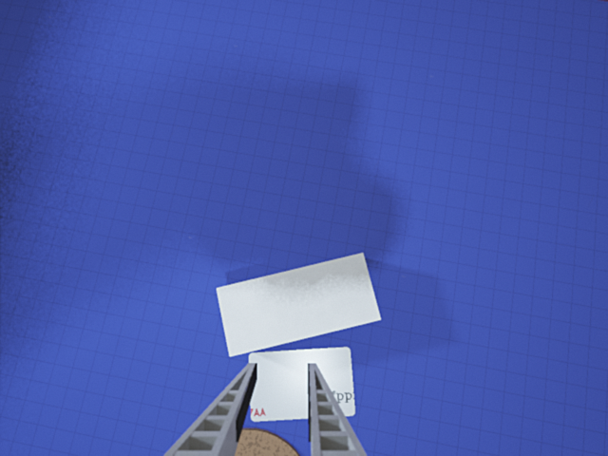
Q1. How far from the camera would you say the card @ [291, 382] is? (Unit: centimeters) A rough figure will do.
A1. 27

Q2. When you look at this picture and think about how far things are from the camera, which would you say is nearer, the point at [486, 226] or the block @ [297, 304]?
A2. block @ [297, 304]

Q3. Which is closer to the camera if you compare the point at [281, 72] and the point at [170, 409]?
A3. point at [170, 409]

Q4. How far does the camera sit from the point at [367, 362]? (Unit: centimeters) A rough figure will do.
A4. 27

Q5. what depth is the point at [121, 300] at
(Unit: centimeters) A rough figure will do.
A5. 29

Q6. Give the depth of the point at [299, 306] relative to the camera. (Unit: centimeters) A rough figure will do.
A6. 25

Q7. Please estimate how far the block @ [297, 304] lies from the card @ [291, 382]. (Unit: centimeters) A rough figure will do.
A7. 8

